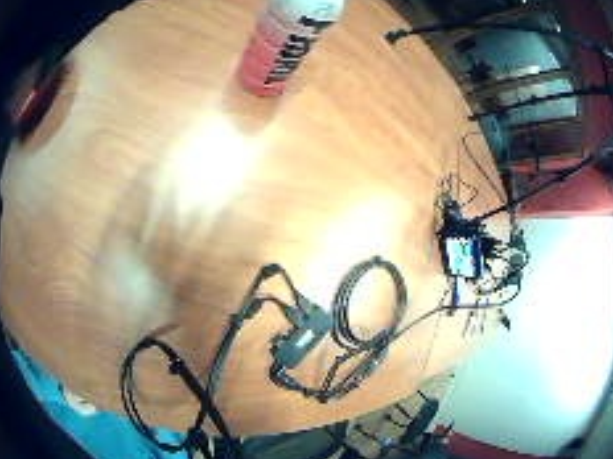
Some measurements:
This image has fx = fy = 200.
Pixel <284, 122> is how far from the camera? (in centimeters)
25.8

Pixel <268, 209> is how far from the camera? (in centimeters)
23.9

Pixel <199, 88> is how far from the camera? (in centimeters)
20.8

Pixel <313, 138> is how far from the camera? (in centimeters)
27.6

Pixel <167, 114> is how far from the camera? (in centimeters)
19.0

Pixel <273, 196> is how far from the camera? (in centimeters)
24.6

